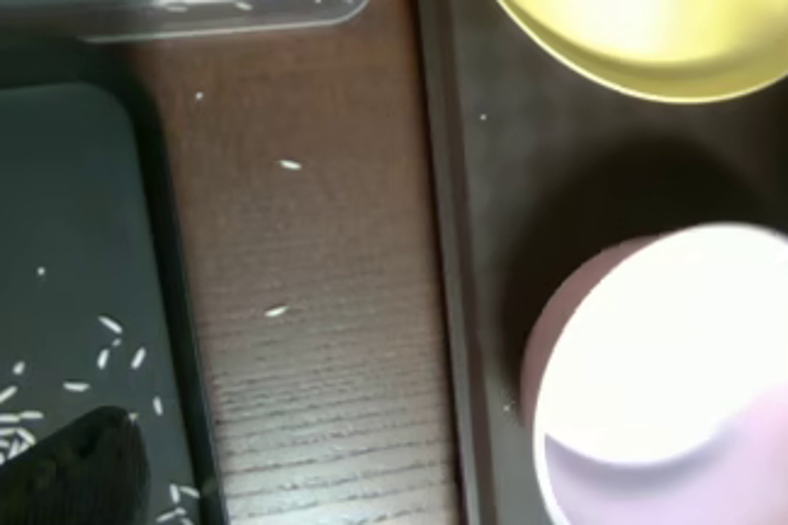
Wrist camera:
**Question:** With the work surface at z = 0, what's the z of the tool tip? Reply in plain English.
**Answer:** The tips are 17.0 cm up.

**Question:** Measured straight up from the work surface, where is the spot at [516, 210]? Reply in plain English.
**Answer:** Its height is 0.0 cm.

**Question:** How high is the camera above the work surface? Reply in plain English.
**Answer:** The camera is at 25.8 cm.

